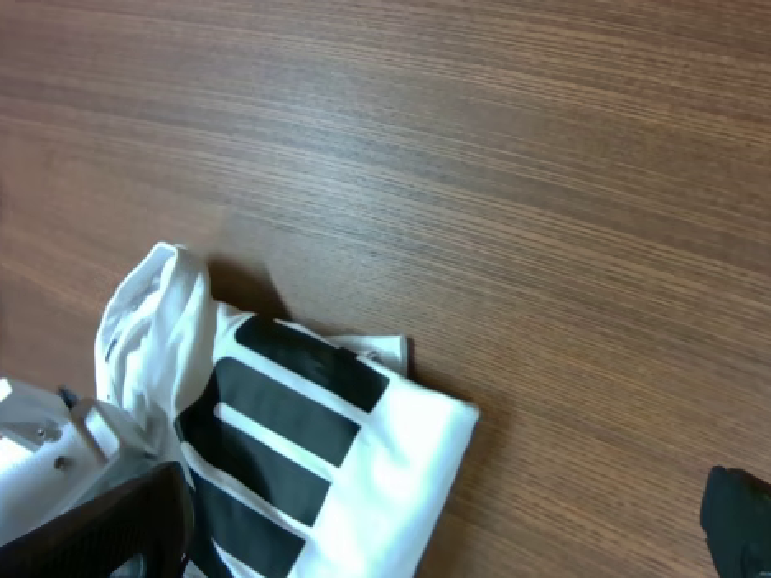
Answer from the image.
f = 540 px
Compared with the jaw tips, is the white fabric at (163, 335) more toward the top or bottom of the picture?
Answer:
Top.
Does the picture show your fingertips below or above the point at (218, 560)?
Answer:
Above.
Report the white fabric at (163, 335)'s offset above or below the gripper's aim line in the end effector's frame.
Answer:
0.068 m down.
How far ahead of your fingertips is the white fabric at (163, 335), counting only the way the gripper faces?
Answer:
Approximately 0.179 m.
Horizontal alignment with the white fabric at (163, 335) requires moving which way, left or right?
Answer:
Left.
